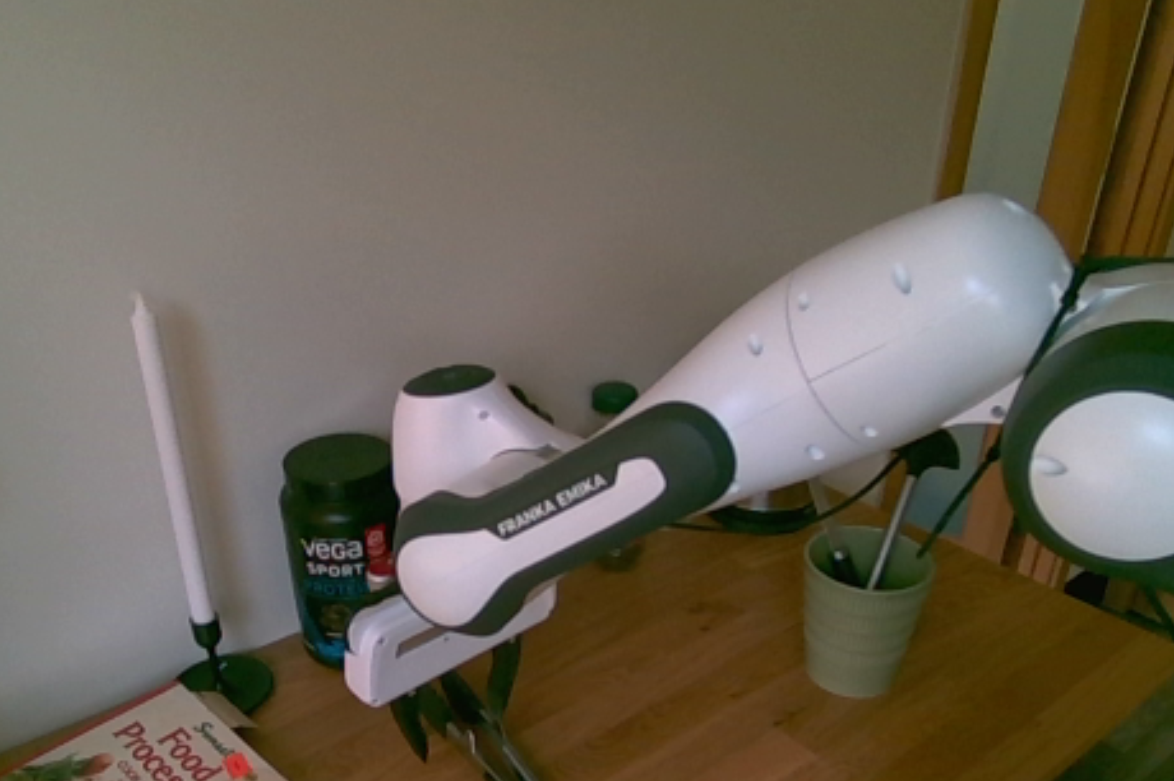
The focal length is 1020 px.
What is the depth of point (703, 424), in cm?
53.5
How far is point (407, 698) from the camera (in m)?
0.841
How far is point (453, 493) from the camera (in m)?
0.665
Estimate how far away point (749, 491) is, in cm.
55.5
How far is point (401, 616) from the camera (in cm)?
79.1
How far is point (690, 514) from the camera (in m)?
0.563
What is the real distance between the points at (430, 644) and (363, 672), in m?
0.059
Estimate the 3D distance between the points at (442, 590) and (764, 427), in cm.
22.7
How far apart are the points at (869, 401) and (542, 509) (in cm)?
18.9
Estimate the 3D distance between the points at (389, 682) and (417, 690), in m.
0.043
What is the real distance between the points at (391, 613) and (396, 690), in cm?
6.8
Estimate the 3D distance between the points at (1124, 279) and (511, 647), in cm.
56.5
